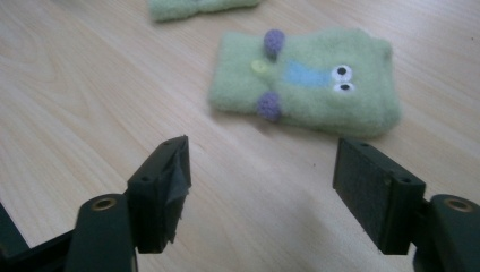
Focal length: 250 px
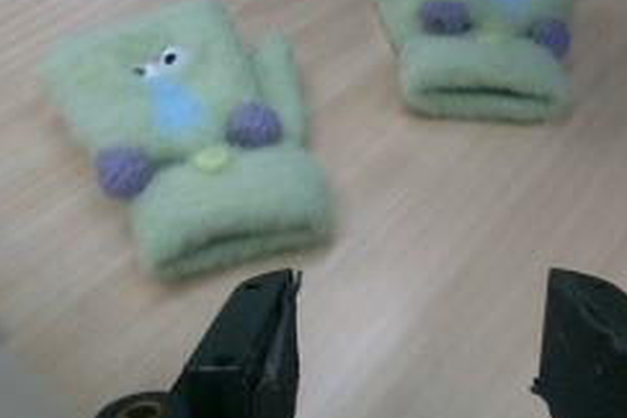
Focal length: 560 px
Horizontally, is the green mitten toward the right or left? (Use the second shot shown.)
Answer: Left
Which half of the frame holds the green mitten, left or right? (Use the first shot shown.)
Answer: Right
